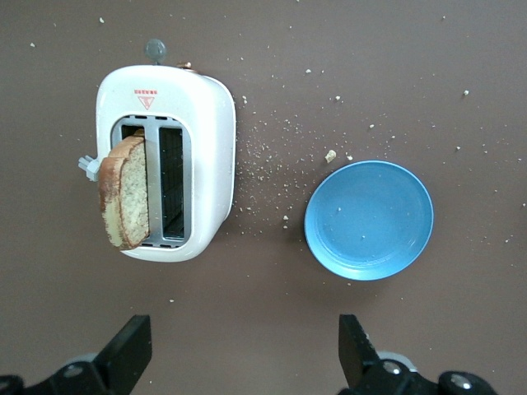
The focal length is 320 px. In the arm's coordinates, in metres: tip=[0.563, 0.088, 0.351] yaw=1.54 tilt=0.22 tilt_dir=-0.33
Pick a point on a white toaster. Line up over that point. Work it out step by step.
White toaster: pixel (205, 132)
Where the gripper would land: (274, 174)
Gap right in the image: about -0.065 m
Gap up in the image: about 0.078 m
Image right, in the arm's axes = (cos(yaw), sin(yaw)) = (cos(1.54), sin(1.54)) = (0.031, 1.000)
Image up, in the arm's axes = (-sin(yaw), cos(yaw)) = (-1.000, 0.031)
Move = gap right * image right + gap up * image up = -0.065 * (0.031, 1.000) + 0.078 * (-1.000, 0.031) = (-0.080, -0.063) m
Target = tip + move = (0.563, 0.088) + (-0.080, -0.063) = (0.483, 0.025) m
Length of the move = sqrt((-0.080)^2 + (-0.063)^2) = 0.102 m
Lined up before moving (within 0.02 m)? 0.102 >= 0.02, so no
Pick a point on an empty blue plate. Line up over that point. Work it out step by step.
Empty blue plate: pixel (370, 219)
Where the gripper would land: (274, 174)
Gap right in the image: about 0.153 m
Gap up in the image: about -0.073 m
Image right, in the arm's axes = (cos(yaw), sin(yaw)) = (cos(1.54), sin(1.54)) = (0.031, 1.000)
Image up, in the arm's axes = (-sin(yaw), cos(yaw)) = (-1.000, 0.031)
Move = gap right * image right + gap up * image up = 0.153 * (0.031, 1.000) + (-0.073) * (-1.000, 0.031) = (0.078, 0.151) m
Target = tip + move = (0.563, 0.088) + (0.078, 0.151) = (0.641, 0.239) m
Length of the move = sqrt(0.078^2 + 0.151^2) = 0.170 m
Lined up before moving (within 0.02 m)? 0.170 >= 0.02, so no
